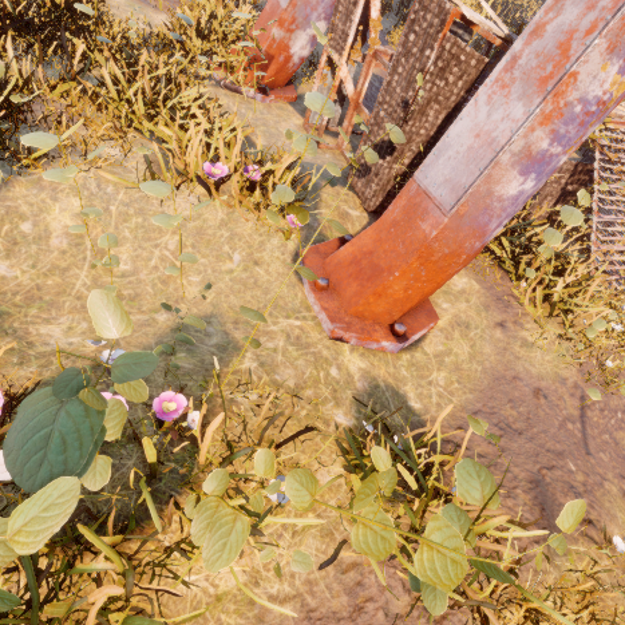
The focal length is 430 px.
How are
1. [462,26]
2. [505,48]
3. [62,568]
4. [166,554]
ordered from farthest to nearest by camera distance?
1. [462,26]
2. [505,48]
3. [166,554]
4. [62,568]

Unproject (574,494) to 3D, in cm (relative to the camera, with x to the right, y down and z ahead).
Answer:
(376, 260, 582)

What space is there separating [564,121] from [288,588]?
21.3ft

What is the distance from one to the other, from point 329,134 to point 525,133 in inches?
284

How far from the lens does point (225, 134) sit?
867 cm

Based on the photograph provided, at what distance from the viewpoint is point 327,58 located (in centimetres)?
1039

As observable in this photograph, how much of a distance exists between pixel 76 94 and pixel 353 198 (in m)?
5.54

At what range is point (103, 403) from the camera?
1760 millimetres

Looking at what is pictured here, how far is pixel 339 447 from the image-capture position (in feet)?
15.9

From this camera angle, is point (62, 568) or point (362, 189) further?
point (362, 189)

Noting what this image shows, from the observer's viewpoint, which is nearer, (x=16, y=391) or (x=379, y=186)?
(x=16, y=391)

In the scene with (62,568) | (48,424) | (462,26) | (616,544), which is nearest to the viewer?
(48,424)

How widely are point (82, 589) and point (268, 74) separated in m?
11.8

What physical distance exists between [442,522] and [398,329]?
407 centimetres

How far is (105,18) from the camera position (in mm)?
11046

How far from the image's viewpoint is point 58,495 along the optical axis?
193 cm

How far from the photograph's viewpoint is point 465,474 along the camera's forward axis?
3462 millimetres

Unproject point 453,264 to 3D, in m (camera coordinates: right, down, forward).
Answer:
(2.21, -0.75, 6.55)

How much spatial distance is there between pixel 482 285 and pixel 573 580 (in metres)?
5.48

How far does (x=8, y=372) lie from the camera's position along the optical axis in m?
4.80

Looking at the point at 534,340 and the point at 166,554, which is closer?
the point at 166,554

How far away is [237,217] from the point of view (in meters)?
7.74

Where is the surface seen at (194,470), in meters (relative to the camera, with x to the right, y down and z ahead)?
(-1.19, 1.62, 4.46)
